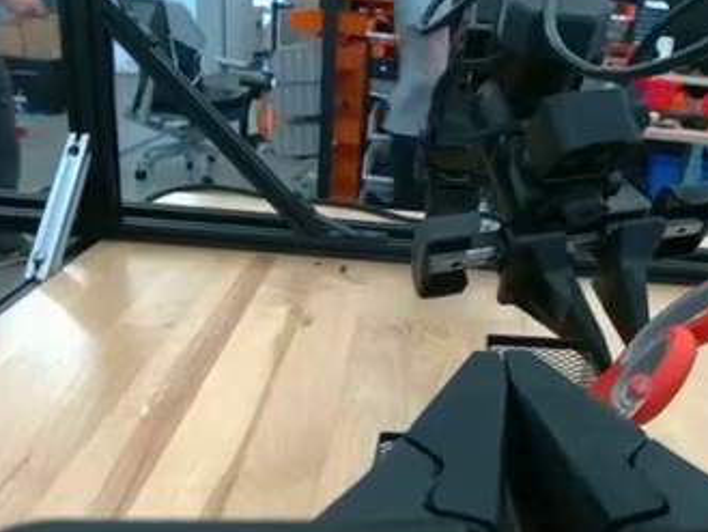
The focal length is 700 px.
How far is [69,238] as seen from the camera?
0.716m

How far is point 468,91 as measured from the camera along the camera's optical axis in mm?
434

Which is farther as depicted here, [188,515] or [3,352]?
[3,352]

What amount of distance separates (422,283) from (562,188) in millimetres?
94

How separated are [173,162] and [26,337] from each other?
3.317 meters

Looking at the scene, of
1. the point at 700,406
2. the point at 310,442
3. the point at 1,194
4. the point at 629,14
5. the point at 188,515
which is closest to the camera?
the point at 188,515

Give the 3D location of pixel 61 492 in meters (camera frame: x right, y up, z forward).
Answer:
(-0.150, -0.117, 0.381)

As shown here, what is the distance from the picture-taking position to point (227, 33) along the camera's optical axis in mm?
4407

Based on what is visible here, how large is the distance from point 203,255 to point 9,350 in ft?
0.732

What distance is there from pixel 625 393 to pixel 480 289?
0.432 metres

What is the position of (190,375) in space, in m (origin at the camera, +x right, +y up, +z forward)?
(-0.110, -0.075, 0.493)

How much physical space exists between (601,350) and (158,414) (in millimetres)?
273

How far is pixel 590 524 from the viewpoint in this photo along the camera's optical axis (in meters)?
0.061

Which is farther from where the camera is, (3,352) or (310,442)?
(3,352)

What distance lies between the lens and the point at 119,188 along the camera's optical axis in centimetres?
72.8

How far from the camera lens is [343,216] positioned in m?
0.808

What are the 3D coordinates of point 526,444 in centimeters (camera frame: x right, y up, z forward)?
(2.1, -2.2, 8.2)

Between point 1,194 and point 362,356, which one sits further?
point 1,194

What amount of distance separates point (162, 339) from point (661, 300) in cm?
45.4

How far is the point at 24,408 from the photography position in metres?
0.452

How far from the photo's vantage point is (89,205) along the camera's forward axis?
71.5 cm

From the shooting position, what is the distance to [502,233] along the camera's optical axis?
372 mm

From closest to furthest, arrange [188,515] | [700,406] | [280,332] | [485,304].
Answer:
[188,515], [700,406], [280,332], [485,304]
